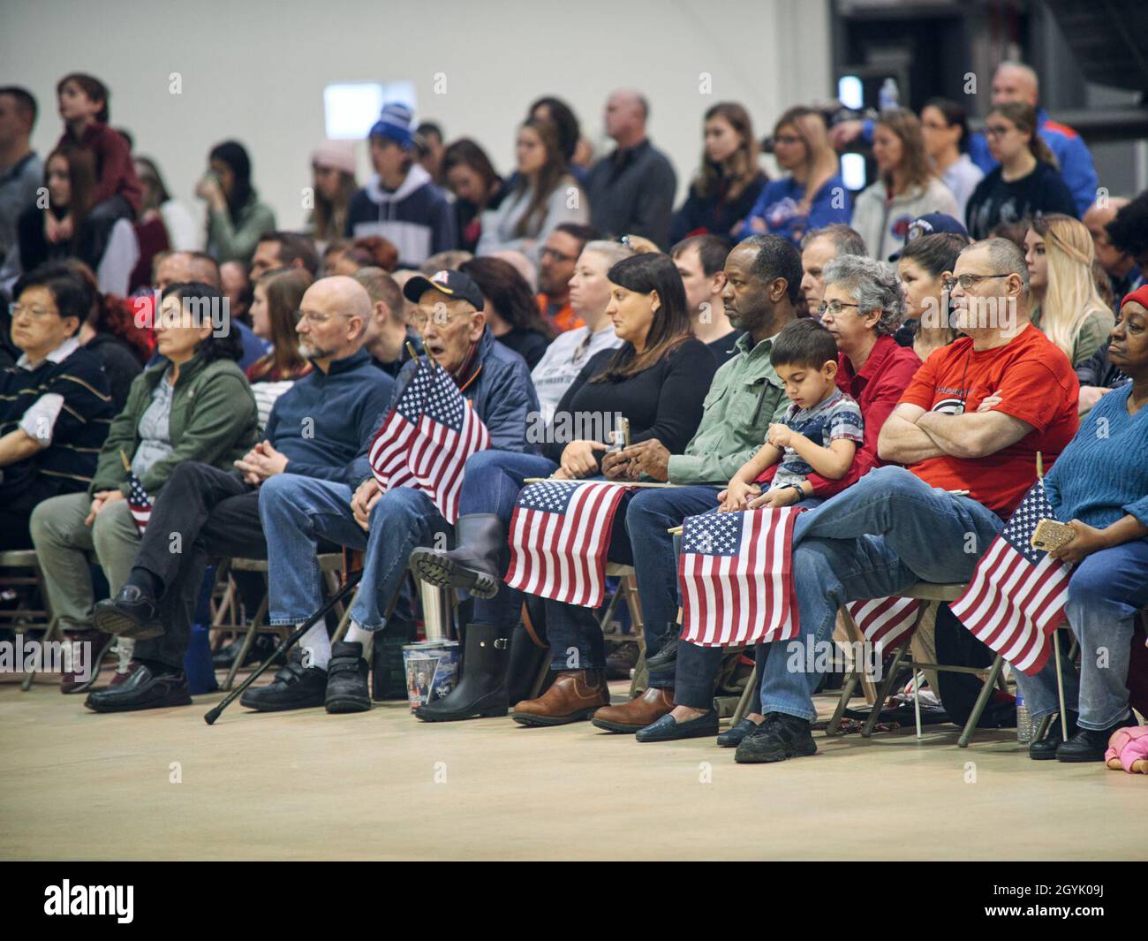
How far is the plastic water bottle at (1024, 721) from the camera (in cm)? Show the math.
Edge pixels: (1021, 690), (1024, 746)
Real size ≈ 16.3 cm
Apparent size = sqrt((1024 - 1021)^2 + (746 - 690)^2) = 56 px
Focal length ≈ 3600 px
Distance from the camera = focal length * real size / apparent size = 3600 * 16.3 / 56 = 1047.9 cm
